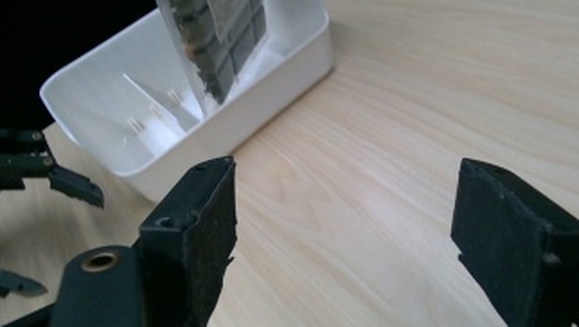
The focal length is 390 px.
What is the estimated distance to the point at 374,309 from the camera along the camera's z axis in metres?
0.221

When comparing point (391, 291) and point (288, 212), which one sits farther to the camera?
point (288, 212)

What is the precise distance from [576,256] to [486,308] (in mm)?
158

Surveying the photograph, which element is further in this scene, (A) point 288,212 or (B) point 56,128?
(B) point 56,128

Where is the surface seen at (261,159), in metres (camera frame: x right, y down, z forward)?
(-0.023, -0.004, 0.330)

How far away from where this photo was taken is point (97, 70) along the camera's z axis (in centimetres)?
37.2

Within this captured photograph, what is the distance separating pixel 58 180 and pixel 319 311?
21.0cm

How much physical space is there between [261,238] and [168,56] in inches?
8.97

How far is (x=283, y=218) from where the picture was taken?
284 millimetres

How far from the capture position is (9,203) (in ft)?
1.381

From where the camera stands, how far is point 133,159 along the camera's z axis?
1.240ft

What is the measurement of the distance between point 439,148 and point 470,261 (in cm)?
19.6

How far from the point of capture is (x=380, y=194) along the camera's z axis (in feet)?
0.875

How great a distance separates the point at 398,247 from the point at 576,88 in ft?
0.566

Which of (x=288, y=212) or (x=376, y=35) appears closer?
(x=288, y=212)

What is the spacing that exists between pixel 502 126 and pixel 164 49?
0.318m

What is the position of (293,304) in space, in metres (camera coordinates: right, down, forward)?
(0.003, 0.086, 0.240)

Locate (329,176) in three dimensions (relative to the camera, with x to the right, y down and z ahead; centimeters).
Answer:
(3.1, 1.0, 29.2)

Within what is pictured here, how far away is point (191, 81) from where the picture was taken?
0.987ft

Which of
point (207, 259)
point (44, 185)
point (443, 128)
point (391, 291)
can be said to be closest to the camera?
point (207, 259)

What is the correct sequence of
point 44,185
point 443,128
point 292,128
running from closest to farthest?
point 443,128, point 292,128, point 44,185

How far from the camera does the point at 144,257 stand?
7.0cm

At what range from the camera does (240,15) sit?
33.2 cm
